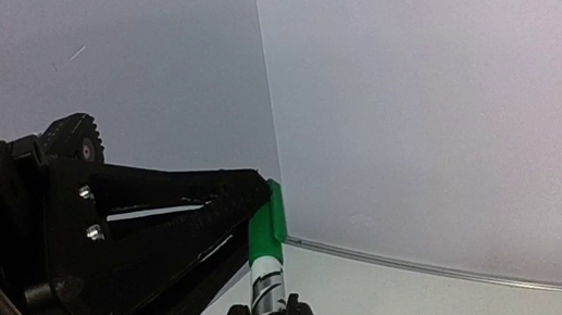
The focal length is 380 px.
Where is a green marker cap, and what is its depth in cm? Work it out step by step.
Pixel: (269, 226)
Edge pixels: (250, 221), (285, 221)
Span in pixels = 285 - 250 = 35 px
True span ≈ 1.2 cm
Depth = focal length * true span / span in pixels = 380 * 1.2 / 35 = 13.0 cm
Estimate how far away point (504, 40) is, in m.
0.459
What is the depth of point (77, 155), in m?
0.170
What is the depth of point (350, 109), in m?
0.643
